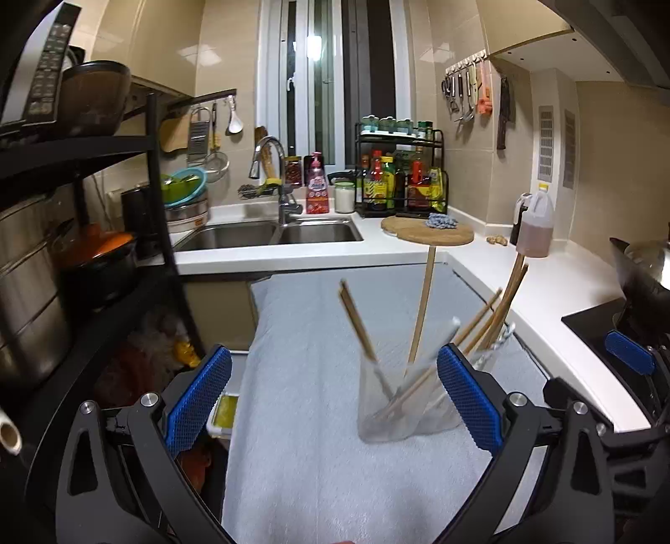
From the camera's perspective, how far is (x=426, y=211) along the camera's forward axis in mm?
1075

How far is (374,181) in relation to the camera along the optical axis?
1011mm

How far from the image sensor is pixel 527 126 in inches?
25.20

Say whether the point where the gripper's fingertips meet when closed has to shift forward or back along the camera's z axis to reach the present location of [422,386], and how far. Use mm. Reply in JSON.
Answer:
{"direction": "forward", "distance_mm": 99}

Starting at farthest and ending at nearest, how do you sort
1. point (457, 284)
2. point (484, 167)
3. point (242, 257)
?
point (484, 167) → point (242, 257) → point (457, 284)

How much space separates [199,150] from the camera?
1.01 m

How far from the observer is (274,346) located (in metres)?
0.44

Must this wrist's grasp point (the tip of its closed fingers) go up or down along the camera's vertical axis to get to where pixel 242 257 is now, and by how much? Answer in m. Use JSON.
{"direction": "up", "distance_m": 0.077}

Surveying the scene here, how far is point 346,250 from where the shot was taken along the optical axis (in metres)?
0.72

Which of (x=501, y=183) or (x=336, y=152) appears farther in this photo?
(x=336, y=152)

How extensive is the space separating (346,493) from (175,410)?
0.25m

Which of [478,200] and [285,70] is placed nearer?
[478,200]

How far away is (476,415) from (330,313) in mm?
466

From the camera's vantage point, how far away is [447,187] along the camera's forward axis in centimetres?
101.7

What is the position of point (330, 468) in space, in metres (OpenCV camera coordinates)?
(-0.006, 0.229, 0.237)

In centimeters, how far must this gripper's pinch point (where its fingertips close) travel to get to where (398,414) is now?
18.4

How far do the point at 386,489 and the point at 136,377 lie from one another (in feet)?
2.03

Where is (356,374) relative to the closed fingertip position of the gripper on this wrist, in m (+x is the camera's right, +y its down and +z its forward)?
(0.032, 0.123, 0.248)

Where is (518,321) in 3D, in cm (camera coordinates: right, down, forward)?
(35.6, 9.5, 40.5)

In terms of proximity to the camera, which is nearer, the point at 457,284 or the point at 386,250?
the point at 457,284

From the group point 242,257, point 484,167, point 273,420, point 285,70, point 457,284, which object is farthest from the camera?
point 285,70

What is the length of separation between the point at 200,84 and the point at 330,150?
0.77 meters

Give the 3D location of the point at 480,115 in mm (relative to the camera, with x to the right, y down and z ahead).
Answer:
(530, -575, 705)

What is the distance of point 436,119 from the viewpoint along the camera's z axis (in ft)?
3.38

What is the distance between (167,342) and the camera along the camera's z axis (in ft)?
2.30

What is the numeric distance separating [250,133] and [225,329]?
0.87 m

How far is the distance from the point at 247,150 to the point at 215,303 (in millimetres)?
741
